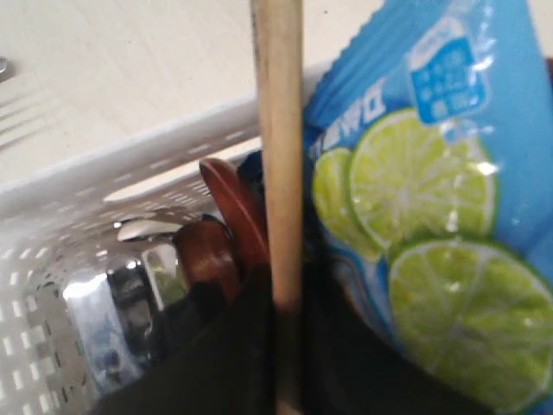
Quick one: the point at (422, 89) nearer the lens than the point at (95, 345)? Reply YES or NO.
YES
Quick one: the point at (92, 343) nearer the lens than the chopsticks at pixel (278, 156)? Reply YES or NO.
NO
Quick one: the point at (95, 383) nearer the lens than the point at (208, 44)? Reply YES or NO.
YES
